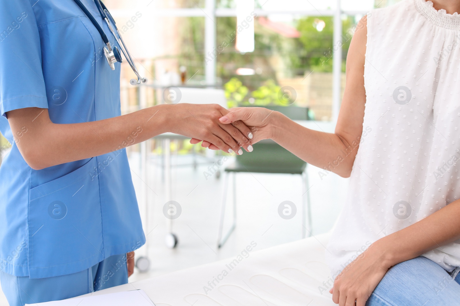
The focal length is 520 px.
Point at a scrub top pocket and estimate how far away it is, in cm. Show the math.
Position in the image: (65, 222)
Endpoints: (53, 273), (89, 159)
Size in the image = √((89 − 53)² + (273 − 159)²) = 120 px
Real size ≈ 18.5 cm
Distance from the camera = focal length × real size / size in the image = 520 × 18.5 / 120 = 80.2 cm
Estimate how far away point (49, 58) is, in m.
0.763
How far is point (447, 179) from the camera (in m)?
0.809
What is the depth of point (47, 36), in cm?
76.0
